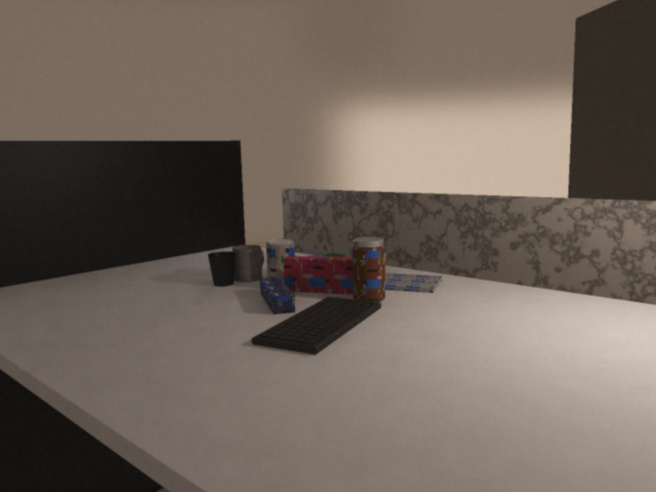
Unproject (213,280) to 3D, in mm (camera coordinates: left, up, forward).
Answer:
(297, -91, 1424)

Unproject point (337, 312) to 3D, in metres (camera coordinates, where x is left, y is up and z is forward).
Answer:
(-0.019, -0.134, 1.106)

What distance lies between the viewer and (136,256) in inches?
68.94

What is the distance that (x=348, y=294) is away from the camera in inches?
51.60

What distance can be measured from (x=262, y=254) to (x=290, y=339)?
0.62 m

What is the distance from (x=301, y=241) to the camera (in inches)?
86.01

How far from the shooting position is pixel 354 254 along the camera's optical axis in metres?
1.23

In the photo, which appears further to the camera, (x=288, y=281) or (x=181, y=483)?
(x=288, y=281)

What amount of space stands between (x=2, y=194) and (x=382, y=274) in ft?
3.38

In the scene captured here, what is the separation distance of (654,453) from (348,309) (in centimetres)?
61.4

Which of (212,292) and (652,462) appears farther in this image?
(212,292)

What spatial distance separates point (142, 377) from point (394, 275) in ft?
2.54

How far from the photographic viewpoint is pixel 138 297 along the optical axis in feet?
4.34

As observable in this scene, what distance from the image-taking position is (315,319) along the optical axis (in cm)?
106.2

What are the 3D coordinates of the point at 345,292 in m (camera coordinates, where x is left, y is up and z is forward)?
(-0.042, -0.112, 1.311)

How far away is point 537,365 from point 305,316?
43.4cm

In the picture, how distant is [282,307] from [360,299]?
7.17 inches

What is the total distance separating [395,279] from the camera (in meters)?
1.41

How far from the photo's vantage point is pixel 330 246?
2084 mm

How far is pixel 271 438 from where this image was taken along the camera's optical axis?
0.66m
